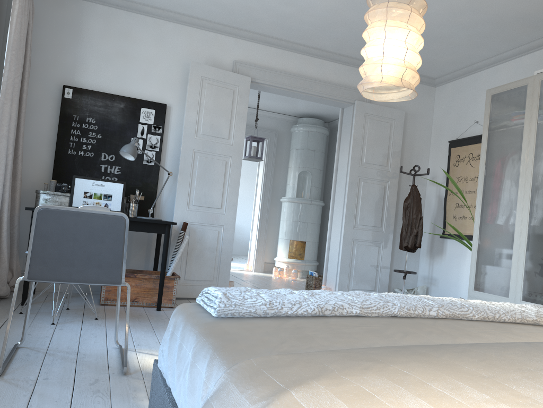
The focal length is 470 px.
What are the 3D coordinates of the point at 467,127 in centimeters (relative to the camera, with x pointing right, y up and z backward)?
(220, 96, -527)

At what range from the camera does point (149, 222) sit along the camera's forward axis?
13.0 feet

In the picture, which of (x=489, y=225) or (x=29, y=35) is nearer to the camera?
(x=29, y=35)

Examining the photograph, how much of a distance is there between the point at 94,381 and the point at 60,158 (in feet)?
8.96

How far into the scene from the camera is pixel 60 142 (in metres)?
4.34

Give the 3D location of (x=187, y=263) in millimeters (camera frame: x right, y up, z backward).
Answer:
(-833, -500, -4658)

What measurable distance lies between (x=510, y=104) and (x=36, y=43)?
596cm

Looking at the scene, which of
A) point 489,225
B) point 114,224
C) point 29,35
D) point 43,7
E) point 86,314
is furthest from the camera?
point 489,225

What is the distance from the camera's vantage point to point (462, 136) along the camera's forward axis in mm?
5337

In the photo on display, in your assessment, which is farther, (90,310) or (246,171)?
(246,171)

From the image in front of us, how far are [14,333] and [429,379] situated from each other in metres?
2.81

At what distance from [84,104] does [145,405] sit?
3.27m

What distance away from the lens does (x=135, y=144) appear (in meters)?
4.14

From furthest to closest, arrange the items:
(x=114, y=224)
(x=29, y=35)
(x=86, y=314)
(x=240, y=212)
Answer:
(x=240, y=212), (x=29, y=35), (x=86, y=314), (x=114, y=224)

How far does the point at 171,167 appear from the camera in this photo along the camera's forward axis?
4.74 meters

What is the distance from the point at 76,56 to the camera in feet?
14.5

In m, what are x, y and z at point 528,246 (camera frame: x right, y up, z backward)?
(3.26, -0.43, -5.97)

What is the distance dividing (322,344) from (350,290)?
14.4ft

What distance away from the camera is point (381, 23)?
248cm

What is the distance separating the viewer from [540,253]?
214 inches

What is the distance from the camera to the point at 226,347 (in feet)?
3.40

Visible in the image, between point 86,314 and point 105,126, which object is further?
point 105,126

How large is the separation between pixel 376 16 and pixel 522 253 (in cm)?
216
